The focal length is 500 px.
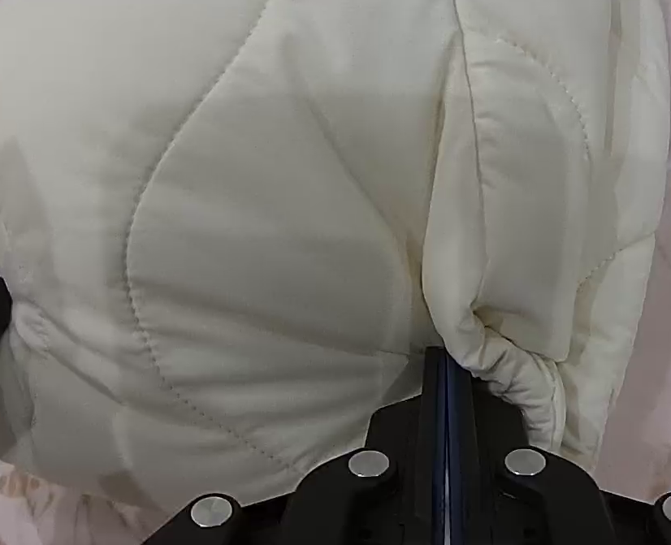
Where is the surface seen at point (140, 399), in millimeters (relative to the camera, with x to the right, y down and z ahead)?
(-47, 30, 111)

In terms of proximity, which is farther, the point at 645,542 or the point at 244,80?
the point at 244,80

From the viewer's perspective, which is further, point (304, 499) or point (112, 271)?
point (112, 271)

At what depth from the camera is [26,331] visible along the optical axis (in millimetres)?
111

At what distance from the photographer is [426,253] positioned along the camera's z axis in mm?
99

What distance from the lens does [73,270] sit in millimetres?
103

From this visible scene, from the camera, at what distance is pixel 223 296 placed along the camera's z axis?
0.10 meters

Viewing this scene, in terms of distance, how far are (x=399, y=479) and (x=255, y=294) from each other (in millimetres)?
46

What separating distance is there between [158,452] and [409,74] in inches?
4.13

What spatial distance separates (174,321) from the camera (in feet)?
0.34

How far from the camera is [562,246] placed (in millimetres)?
94

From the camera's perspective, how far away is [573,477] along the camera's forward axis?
6.7 centimetres

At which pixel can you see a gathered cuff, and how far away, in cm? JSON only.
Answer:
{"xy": [512, 376], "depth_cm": 9.6}

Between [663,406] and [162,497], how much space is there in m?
0.14

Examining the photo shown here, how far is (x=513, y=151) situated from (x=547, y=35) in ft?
0.09

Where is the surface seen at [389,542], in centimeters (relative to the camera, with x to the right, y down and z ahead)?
(0.6, 4.0, 6.7)

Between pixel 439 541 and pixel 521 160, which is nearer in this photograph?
pixel 439 541

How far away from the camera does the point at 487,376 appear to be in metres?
0.10
